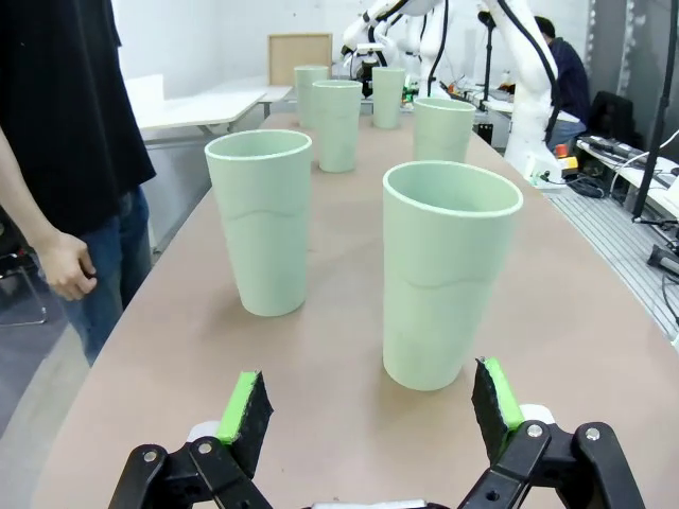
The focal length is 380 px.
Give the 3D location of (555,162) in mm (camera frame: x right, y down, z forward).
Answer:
(637, -302, 1005)

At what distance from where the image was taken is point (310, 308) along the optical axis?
37.4 cm

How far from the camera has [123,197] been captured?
69.7 cm

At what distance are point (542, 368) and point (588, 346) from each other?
6.9 cm

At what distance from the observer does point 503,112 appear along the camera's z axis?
78.04 inches

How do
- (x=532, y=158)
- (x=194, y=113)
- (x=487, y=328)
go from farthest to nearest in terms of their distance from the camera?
(x=194, y=113) > (x=532, y=158) > (x=487, y=328)

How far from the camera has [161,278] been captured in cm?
41.2

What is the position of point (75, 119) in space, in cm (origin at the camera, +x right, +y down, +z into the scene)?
(-44.6, -24.1, 50.2)

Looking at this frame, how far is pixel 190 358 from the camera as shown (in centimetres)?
31.3

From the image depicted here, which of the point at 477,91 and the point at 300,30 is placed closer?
the point at 477,91

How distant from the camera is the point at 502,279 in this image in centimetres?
41.7

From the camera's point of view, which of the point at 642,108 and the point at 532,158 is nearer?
the point at 532,158

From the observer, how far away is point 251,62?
10.814 feet

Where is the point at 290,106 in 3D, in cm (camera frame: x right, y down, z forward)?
(-28.4, -85.0, 195.3)

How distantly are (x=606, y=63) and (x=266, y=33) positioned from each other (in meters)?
3.396

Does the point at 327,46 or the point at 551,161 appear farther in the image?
the point at 327,46

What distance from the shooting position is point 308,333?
344 mm

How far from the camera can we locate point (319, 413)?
10.70 inches

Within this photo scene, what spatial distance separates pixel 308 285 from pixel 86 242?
1.601ft

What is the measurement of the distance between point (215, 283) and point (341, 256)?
14.8 cm

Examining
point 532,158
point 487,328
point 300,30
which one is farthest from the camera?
point 300,30

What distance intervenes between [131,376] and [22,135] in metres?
0.455

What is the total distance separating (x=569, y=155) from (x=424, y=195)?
3.709 ft
